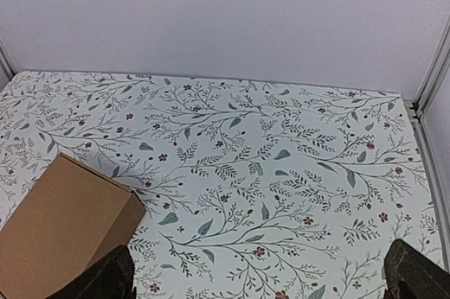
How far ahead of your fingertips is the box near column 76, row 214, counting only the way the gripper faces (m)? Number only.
0.205

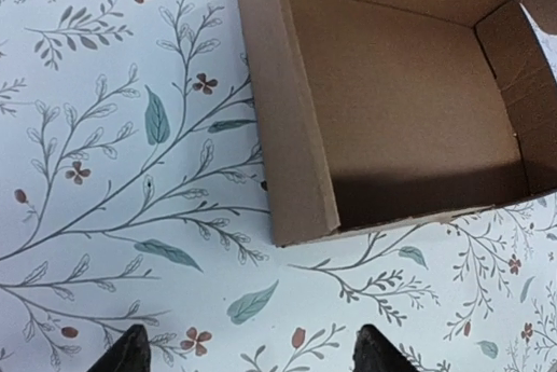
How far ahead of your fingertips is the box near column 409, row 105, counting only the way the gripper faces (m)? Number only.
0.181

